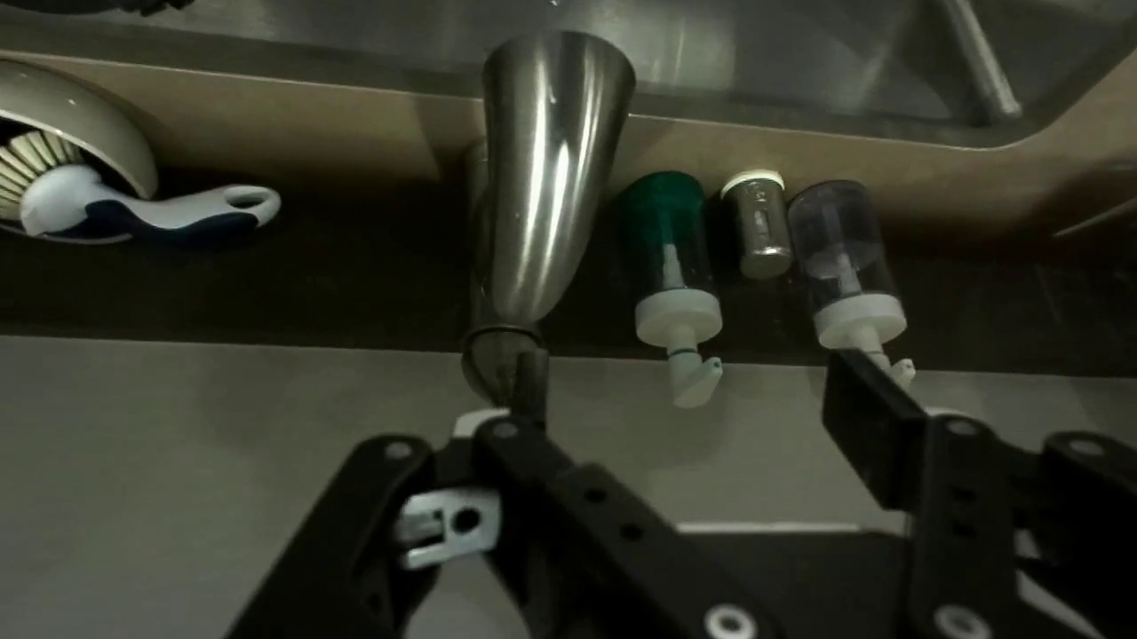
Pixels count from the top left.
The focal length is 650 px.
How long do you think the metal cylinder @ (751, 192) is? about 82 mm
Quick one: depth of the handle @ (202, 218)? about 419 mm
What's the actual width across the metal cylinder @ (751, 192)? about 35 mm
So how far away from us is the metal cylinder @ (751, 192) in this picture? about 478 mm
